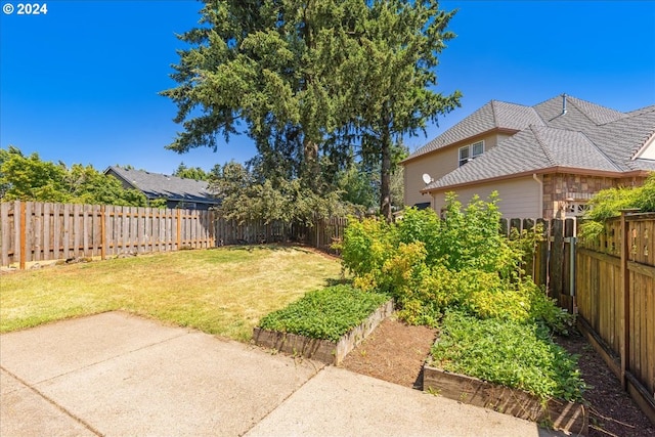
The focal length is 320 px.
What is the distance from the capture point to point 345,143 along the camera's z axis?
1934 cm

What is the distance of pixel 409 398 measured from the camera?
8.99ft

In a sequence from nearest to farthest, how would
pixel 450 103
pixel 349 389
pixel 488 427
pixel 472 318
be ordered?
pixel 488 427
pixel 349 389
pixel 472 318
pixel 450 103

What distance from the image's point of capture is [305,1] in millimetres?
13734

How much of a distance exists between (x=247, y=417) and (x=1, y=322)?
15.5 feet

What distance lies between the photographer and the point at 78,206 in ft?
31.2

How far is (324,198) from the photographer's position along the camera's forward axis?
13930mm

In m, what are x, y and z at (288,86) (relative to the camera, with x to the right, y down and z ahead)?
(-1.62, -5.44, 13.01)

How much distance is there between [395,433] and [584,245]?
12.0 feet

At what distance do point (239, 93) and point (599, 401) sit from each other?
13.8 metres

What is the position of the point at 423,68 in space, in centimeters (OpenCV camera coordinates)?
(586, -921, 1933)

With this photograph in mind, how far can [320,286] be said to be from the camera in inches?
281

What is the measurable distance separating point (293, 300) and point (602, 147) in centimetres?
1324

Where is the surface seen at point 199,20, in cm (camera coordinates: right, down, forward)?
(-659, -1014, 1622)

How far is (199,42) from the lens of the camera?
16.5 metres

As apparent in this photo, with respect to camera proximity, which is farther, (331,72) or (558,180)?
(331,72)

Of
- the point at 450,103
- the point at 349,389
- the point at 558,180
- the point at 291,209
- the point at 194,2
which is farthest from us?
the point at 450,103

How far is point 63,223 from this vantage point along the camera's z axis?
30.7ft

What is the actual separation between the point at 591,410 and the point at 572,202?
9811mm

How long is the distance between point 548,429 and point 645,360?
0.96 metres

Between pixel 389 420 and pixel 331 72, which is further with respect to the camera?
pixel 331 72

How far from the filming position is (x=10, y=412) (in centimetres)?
249
